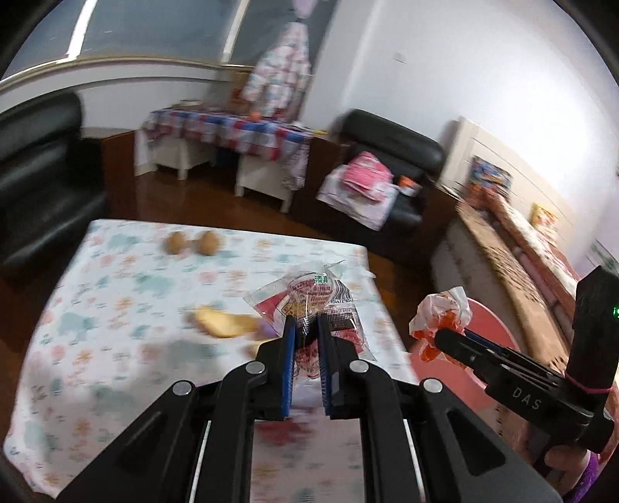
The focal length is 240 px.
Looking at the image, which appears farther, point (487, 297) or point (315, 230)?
point (315, 230)

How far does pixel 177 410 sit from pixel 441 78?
7.226ft

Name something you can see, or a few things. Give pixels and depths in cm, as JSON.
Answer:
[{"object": "wrapper", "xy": [310, 298], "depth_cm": 14.3}, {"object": "table", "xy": [116, 348], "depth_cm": 18.3}]

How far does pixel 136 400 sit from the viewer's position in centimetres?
15.2

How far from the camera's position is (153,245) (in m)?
0.32

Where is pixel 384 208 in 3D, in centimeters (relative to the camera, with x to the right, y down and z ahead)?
(40.4, -23.5, 123.1)

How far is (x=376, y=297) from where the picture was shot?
1.216ft

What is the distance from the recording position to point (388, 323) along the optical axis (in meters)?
0.33

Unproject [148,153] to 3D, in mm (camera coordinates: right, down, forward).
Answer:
(-1326, -831, 1517)

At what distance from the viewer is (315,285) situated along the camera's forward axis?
0.487 feet

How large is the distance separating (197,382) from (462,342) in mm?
241

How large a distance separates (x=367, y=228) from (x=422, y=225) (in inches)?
12.98

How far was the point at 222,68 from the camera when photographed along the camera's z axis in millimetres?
1675

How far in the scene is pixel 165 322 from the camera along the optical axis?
0.24 meters

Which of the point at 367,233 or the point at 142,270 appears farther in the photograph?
the point at 367,233

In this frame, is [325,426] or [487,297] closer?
[325,426]

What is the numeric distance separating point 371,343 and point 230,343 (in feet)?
0.60

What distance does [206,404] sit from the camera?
0.06m
